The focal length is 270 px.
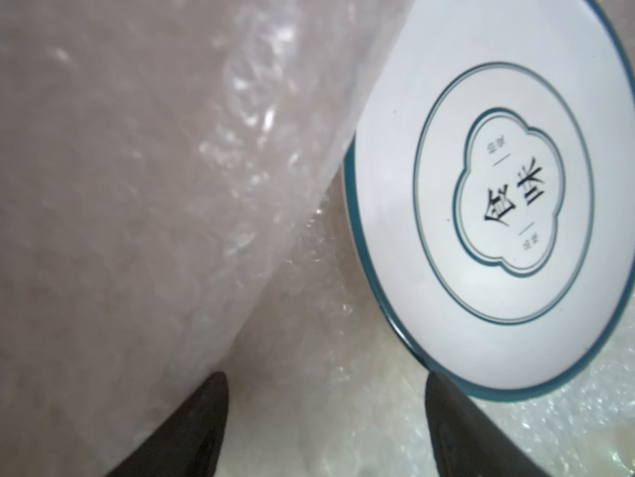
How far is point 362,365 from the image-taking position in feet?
0.372

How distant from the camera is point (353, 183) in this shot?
0.101 meters

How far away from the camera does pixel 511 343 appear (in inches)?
5.13

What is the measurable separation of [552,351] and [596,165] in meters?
0.102

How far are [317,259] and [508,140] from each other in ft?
0.364

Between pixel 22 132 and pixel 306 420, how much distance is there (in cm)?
13.0

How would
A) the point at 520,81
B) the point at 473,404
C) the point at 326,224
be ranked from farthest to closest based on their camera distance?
the point at 520,81 → the point at 326,224 → the point at 473,404

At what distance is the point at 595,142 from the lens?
0.478ft

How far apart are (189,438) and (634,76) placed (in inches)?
11.22

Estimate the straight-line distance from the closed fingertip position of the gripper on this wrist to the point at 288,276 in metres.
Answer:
0.039

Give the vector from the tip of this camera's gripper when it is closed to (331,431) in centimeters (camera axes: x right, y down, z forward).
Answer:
(0.3, 2.5, 1.6)

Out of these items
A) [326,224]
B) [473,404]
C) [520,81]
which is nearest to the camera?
[473,404]

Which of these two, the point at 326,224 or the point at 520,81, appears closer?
the point at 326,224

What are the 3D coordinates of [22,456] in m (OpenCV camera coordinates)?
(-0.088, 0.061, 0.083)

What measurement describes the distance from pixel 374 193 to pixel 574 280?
0.130 metres

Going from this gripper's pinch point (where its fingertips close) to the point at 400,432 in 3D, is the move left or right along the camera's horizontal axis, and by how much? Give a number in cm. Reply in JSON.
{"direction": "right", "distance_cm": 3.5}

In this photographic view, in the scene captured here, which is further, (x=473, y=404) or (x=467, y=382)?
(x=467, y=382)

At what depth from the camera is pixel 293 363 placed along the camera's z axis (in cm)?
10.5

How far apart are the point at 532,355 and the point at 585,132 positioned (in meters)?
0.119

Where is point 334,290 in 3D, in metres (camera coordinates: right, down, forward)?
(0.007, 0.020, 0.108)

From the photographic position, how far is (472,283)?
0.126 m

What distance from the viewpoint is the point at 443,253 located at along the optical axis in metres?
0.121

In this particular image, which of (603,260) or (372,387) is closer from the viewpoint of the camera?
(372,387)

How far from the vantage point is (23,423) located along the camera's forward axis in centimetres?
8.2

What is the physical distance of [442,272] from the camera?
0.396 feet

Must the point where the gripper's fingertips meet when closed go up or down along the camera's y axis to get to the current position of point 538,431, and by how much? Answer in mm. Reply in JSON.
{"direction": "down", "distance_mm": 52}

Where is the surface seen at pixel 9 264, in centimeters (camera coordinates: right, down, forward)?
(-9.0, 0.7, 8.0)
